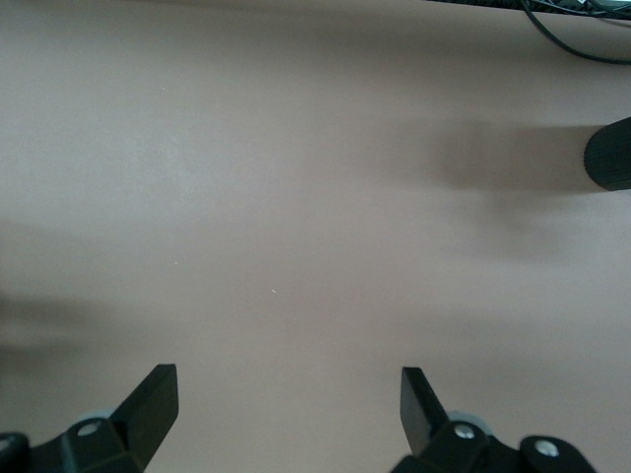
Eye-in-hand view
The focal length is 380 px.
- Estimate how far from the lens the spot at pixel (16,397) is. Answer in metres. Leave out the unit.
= 0.572
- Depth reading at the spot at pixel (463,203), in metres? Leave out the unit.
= 0.553
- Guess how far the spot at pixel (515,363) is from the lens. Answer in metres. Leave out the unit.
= 0.558
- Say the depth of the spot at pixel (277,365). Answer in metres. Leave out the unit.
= 0.565
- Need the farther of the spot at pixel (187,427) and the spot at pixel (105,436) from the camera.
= spot at pixel (187,427)
